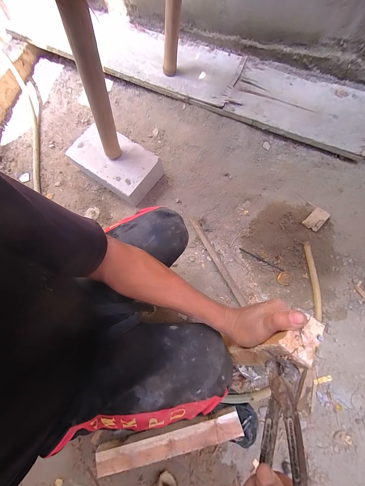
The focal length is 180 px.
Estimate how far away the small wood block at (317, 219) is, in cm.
71.5
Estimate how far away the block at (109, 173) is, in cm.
75.4
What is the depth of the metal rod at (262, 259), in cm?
68.7
